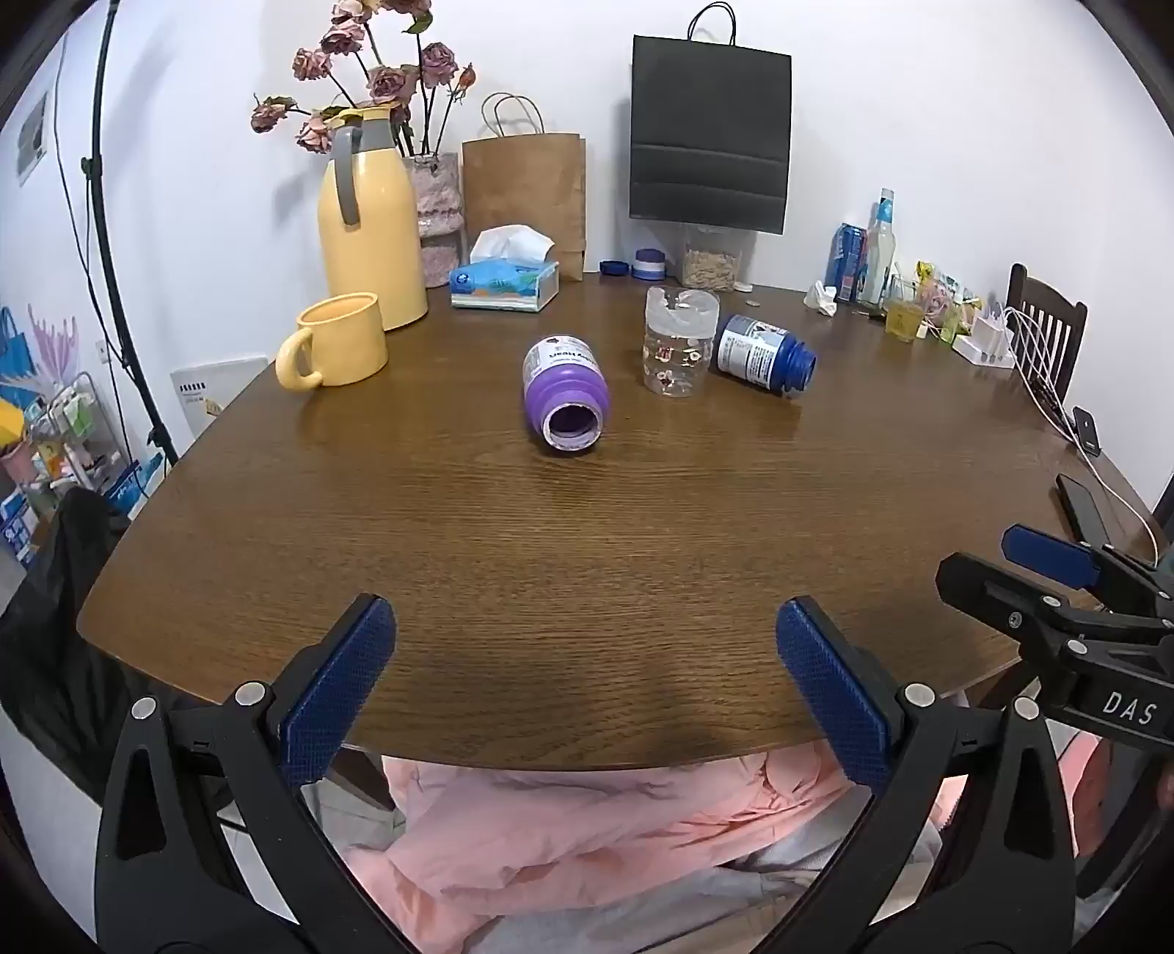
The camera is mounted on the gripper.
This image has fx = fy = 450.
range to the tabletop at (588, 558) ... 263 millimetres
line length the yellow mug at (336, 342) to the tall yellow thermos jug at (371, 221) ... 180 millimetres
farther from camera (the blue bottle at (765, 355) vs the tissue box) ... the tissue box
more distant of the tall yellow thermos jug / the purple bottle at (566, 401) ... the tall yellow thermos jug
